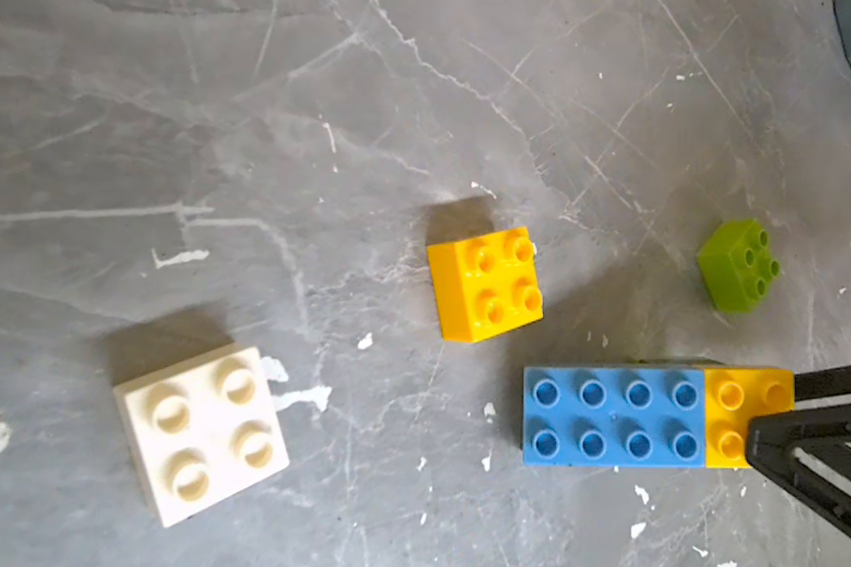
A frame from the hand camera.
Estimate the physical length of the blue brick at (597, 415) from the picture. (Unit: cm) No need to be exact. Number only.

6

